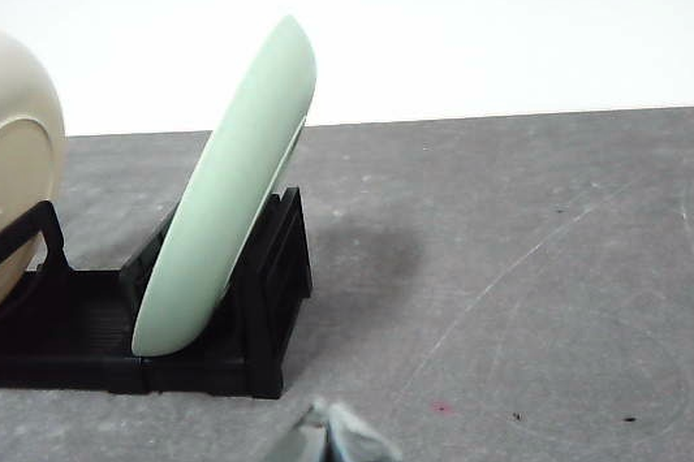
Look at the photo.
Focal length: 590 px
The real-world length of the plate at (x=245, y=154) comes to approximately 0.172 m.
